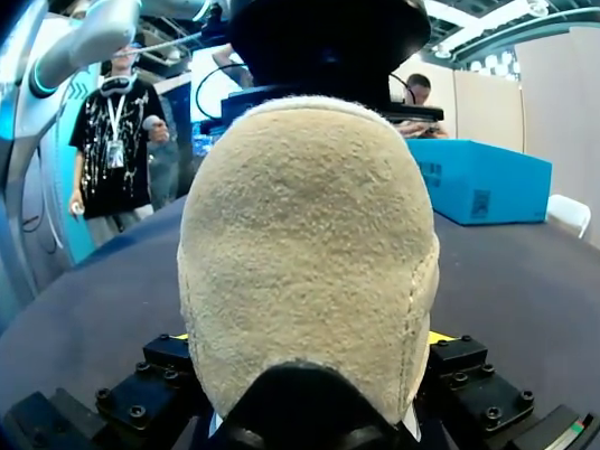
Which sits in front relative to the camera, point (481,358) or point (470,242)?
point (481,358)
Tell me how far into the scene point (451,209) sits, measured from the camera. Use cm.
approx. 34.7cm
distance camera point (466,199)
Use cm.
approx. 31.0cm
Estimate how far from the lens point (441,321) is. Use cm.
approx. 13.7cm
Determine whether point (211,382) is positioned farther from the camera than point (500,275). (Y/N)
N
